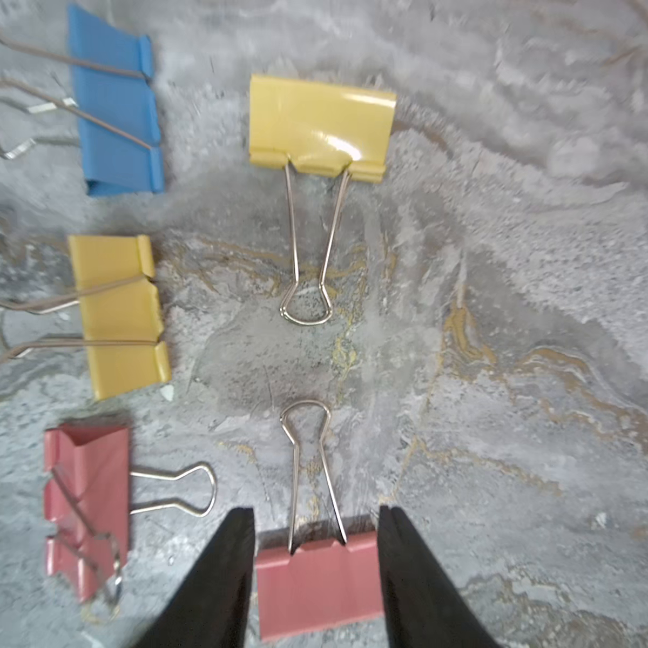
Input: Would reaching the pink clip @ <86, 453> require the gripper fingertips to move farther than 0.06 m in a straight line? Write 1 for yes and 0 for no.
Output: 1
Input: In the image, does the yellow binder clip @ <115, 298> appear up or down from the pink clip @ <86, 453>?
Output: up
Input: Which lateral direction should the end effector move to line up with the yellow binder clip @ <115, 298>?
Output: left
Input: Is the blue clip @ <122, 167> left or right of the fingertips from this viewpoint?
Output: left
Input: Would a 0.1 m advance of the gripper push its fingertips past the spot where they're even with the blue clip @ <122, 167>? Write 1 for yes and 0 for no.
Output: 1
